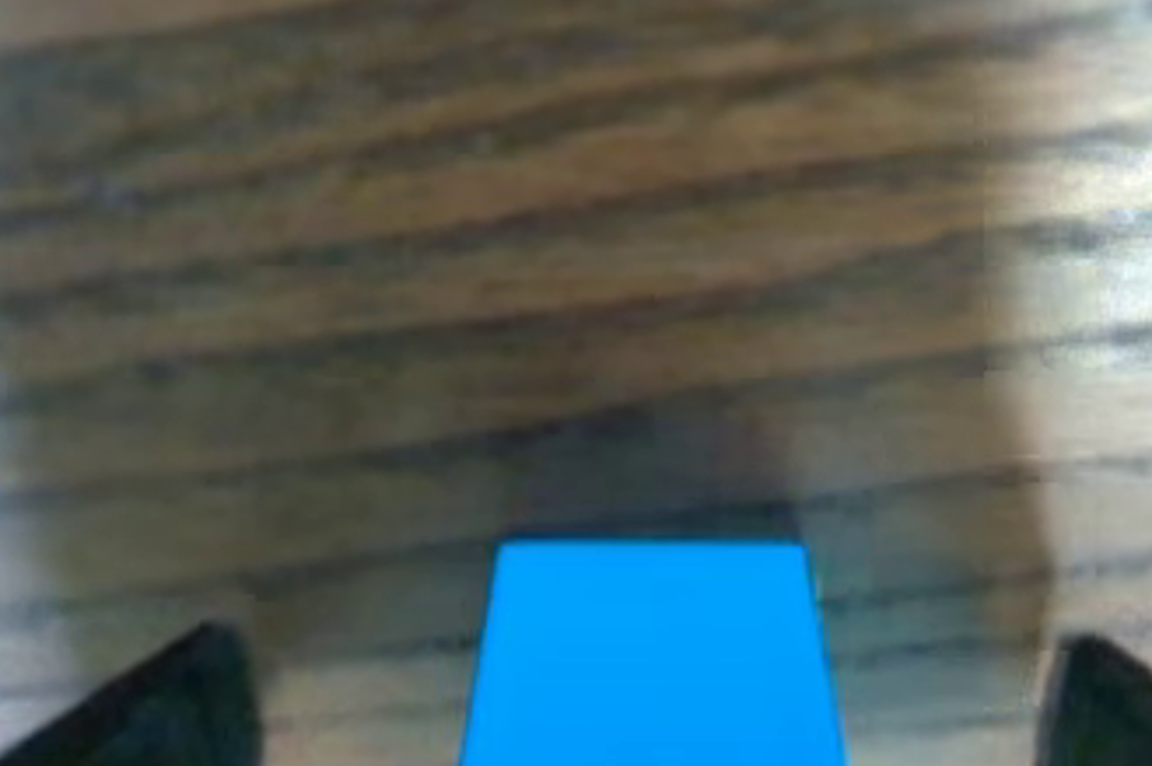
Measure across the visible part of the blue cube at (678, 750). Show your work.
True span ≈ 2.5 cm
Opposite edges: (463, 750), (842, 750)
Span in the image = 842 - 463 = 379 px
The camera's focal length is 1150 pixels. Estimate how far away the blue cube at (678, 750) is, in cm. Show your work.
Distance = focal length * true span / span in the image = 1150 * 2.5 / 379 = 7.6 cm
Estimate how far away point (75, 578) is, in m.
0.096
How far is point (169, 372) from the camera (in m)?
0.088
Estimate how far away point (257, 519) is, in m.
0.094
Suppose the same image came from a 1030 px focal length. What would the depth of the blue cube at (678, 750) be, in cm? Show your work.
Distance = focal length * true span / span in the image = 1030 * 2.5 / 379 = 6.8 cm
